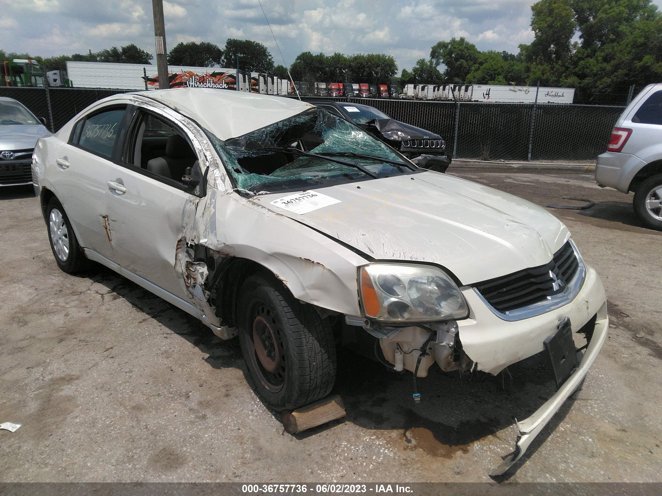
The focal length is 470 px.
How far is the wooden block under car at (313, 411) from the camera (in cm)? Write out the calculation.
Opposite edges: (283, 425), (343, 403)
True size ≈ 32.9 cm
Size in the image = √((343 - 283)² + (425 - 403)²) = 64 px
Depth = focal length · true size / size in the image = 470 · 32.9 / 64 = 241.6 cm
